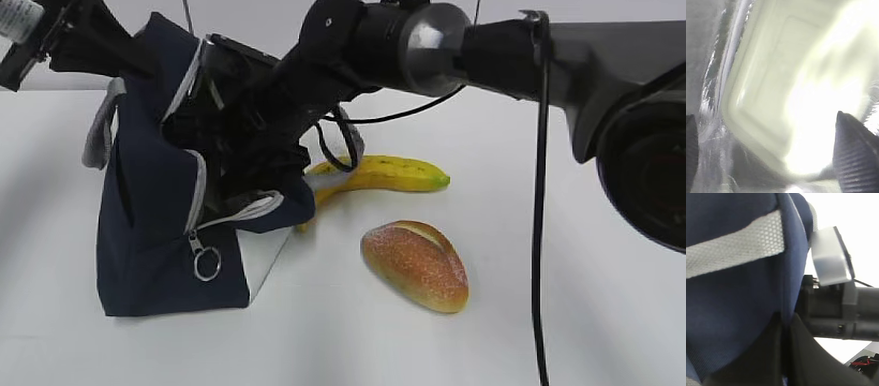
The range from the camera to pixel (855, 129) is 10cm.
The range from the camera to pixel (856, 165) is 10cm.
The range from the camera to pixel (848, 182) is 11cm.
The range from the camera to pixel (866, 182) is 9cm.
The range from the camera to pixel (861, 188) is 10cm.
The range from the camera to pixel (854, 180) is 10cm.
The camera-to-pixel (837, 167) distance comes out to 12cm.
